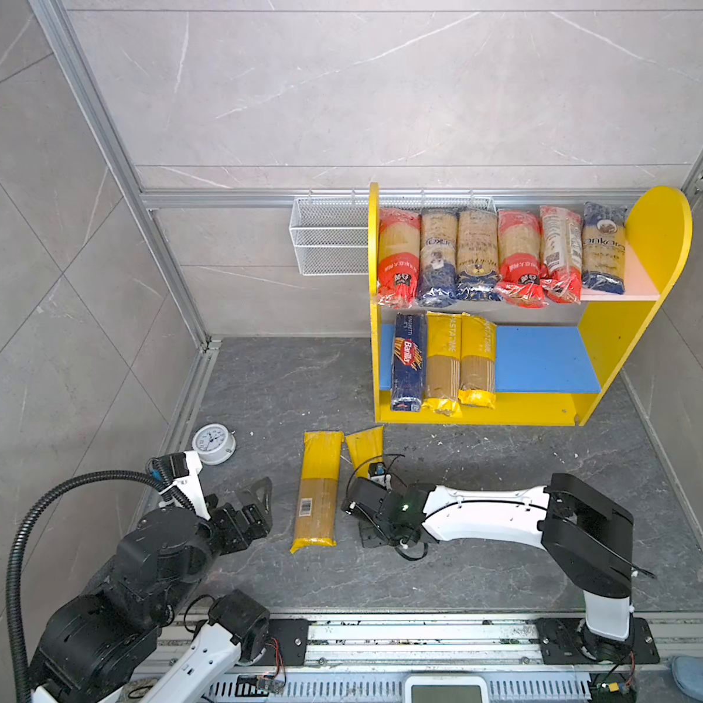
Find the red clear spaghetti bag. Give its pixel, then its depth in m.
(399, 234), 0.794 m
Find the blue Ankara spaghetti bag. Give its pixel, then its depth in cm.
(604, 225), 82.0 cm
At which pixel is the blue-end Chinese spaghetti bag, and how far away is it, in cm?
(478, 279), 70.5 cm
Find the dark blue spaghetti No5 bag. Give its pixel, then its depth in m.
(409, 346), 0.959 m
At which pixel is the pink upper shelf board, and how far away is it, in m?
(639, 289), 0.737 m
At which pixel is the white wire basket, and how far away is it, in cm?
(335, 225), 93.9 cm
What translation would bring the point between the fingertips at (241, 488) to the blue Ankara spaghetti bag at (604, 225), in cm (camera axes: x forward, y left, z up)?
19.1, -63.3, 45.5
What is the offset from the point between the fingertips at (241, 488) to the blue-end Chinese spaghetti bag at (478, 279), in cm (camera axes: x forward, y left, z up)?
7.5, -36.6, 32.5
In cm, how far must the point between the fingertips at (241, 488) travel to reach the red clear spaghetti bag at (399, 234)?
51.7
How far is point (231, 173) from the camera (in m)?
0.91
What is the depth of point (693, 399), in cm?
97.5
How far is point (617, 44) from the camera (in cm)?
74.4
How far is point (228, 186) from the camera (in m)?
0.93
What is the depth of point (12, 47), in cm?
63.7
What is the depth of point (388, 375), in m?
0.94
